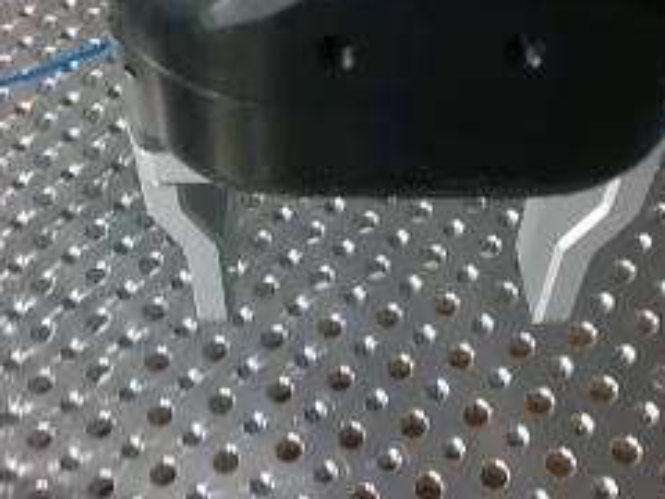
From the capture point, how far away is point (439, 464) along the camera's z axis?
25.8 centimetres

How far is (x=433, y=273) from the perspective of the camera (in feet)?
0.963

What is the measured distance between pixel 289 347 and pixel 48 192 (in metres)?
0.122

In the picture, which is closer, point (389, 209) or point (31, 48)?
point (389, 209)

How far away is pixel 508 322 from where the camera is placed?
0.281 m

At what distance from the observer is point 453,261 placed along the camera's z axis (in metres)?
0.295

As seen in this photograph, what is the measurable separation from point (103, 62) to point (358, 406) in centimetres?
19.5

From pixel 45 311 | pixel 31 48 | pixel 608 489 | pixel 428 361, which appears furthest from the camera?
pixel 31 48

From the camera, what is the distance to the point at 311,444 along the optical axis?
0.265 meters

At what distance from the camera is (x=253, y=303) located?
0.966 ft

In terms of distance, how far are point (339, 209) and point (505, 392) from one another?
0.093 metres

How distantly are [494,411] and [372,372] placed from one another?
0.133 feet

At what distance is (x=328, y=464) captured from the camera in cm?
26.2

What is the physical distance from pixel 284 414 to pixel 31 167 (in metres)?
0.151

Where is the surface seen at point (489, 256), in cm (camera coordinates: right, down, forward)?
(5.5, 0.2, 29.8)

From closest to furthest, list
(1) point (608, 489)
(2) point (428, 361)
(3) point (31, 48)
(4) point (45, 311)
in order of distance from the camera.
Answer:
1. (1) point (608, 489)
2. (2) point (428, 361)
3. (4) point (45, 311)
4. (3) point (31, 48)

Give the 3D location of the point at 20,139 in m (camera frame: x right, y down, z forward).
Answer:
(-0.129, -0.045, 0.347)

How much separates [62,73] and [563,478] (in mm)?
261

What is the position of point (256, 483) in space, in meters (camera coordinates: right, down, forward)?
(-0.024, 0.073, 0.261)

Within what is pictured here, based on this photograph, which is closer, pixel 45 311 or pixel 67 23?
pixel 45 311

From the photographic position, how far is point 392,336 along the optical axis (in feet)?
0.925

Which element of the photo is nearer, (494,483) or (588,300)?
(494,483)

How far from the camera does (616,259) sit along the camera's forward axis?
0.290 m
